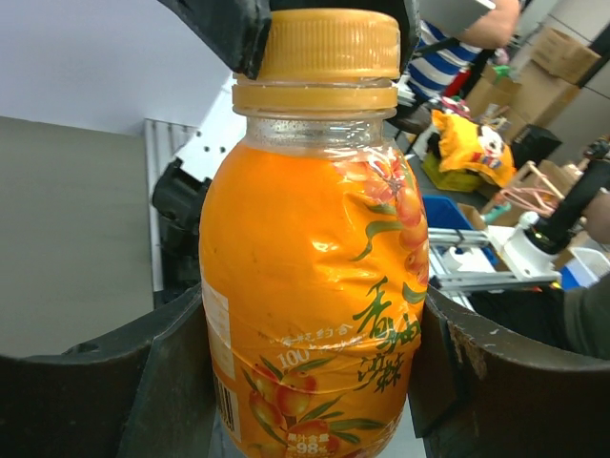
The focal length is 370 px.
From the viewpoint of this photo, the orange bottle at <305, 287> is 3.1in away.
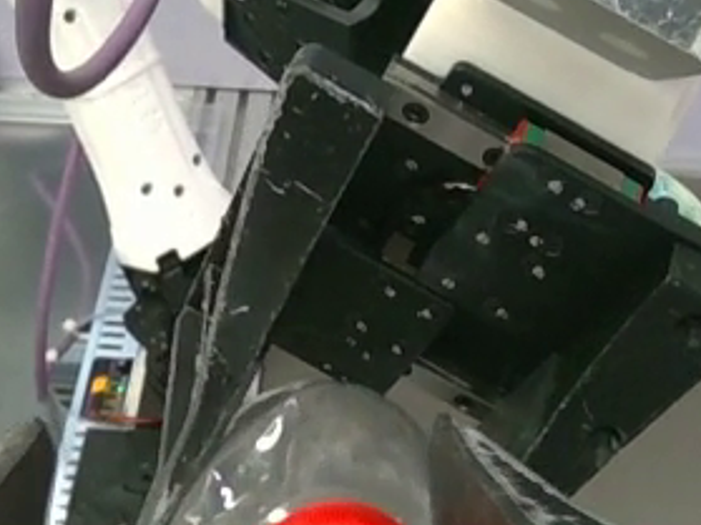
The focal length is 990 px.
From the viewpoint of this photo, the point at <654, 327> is 8.1in away.
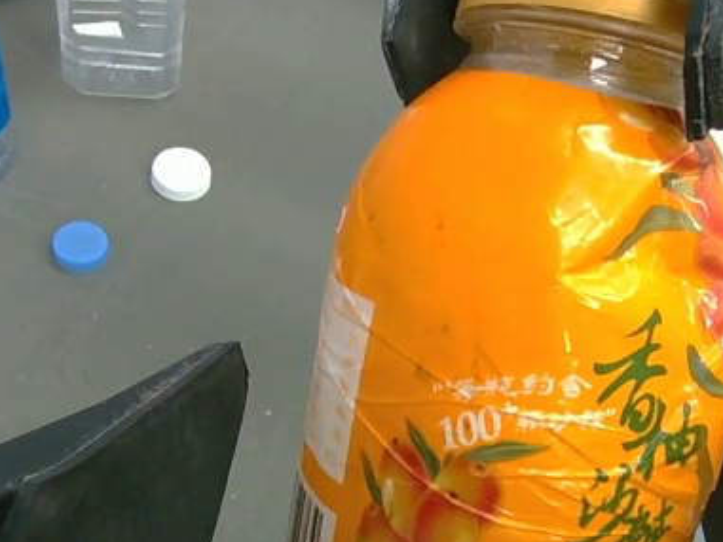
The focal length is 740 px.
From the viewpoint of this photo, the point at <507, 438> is 3.4in away.
